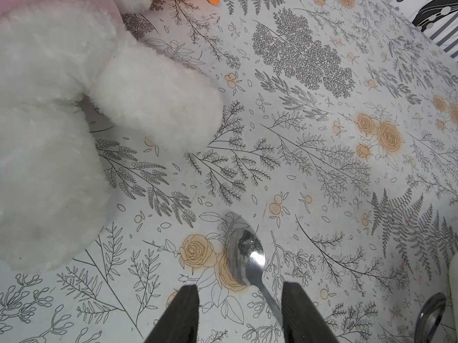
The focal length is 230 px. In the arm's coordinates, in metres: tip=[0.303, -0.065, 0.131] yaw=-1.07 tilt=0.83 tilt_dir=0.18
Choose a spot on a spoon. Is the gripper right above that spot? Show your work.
Spoon: at (245, 255)
Going straight down, the gripper lands at: (192, 265)
Gap right in the picture ≈ 0.042 m
Gap up in the picture ≈ 0.008 m
Picture right, in the arm's axes = (cos(yaw), sin(yaw)) = (cos(-1.07), sin(-1.07)) = (0.480, -0.877)
Picture up, in the arm's axes = (-sin(yaw), cos(yaw)) = (0.877, 0.480)
Move = gap right × picture right + gap up × picture up = 0.042 × (0.480, -0.877) + 0.008 × (0.877, 0.480) = (0.027, -0.033) m
New position = tip + move = (0.303, -0.065) + (0.027, -0.033) = (0.330, -0.098) m
Length of the move = √(0.027² + (-0.033)²) = 0.043 m
Lined up (within 0.02 m)? 0.043 ≥ 0.02, so no
